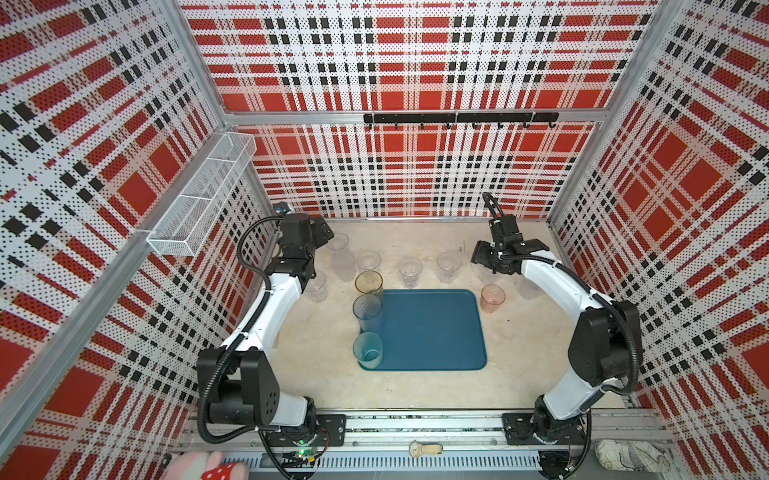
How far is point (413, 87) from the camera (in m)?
0.861
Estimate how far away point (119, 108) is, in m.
0.591
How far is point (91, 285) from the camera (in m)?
0.535
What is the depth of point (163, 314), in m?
0.694
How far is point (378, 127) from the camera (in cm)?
96.4
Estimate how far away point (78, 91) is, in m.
0.519
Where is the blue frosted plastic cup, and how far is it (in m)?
(367, 307), 0.893 m
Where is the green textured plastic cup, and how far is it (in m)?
(368, 348), 0.871 m
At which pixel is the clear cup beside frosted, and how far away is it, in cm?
(369, 259), 106.5 cm
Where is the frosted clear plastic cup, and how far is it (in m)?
(343, 261), 0.992 m
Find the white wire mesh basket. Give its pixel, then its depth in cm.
(183, 229), 69.4 cm
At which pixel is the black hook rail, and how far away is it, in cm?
(421, 119), 89.7 cm
